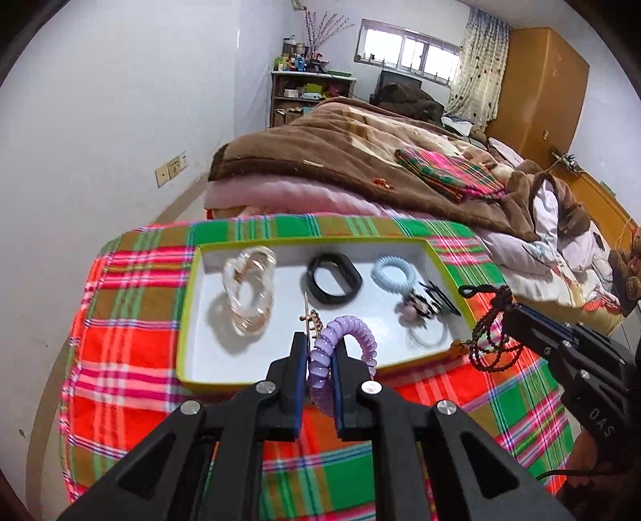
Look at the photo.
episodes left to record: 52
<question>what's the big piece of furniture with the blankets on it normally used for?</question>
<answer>sleeping</answer>
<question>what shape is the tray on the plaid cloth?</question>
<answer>roughly rectangular</answer>
<question>Please tell me the depth of pixel (x=435, y=201) as seen from the camera. Tell me briefly.</question>
<answer>It's 0.506 metres away.</answer>
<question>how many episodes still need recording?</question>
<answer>52 episodes</answer>
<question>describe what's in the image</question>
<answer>A black gripper holds a purple coiled hair tie over a white tray of hair ties on a plaid cloth, with a blanket-covered bed behind.</answer>
